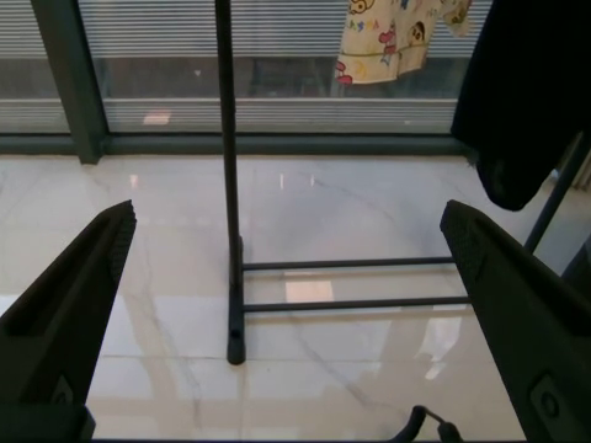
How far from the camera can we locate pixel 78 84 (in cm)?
134.7

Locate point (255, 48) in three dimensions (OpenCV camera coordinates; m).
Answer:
(-0.152, -0.643, 1.479)

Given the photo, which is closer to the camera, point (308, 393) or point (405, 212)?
point (308, 393)

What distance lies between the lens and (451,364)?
91.8cm

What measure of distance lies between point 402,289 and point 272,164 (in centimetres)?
67.0

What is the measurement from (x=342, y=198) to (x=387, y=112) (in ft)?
1.70

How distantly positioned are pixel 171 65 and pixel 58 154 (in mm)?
574

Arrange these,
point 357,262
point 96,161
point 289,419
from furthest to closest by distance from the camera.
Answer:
point 96,161, point 357,262, point 289,419

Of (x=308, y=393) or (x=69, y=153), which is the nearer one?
(x=308, y=393)

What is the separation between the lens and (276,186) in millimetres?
1372

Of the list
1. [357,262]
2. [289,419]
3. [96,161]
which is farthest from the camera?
[96,161]

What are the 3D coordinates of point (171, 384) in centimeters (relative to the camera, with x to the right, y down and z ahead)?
(-26.6, 35.0, 82.9)

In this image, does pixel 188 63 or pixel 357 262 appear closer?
pixel 357 262

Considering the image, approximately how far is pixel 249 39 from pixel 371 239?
86.0cm

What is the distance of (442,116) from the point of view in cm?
165.9

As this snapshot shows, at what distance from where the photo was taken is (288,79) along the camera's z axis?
155.4cm

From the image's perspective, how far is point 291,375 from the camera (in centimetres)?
86.9

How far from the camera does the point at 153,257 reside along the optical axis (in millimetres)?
1106

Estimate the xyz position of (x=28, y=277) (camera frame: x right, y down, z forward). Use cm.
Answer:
(-73.4, 15.5, 102.2)

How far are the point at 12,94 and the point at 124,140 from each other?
0.52 metres

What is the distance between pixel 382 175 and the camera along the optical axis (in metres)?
1.45

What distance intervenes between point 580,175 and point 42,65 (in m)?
2.00

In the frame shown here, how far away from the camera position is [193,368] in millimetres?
862
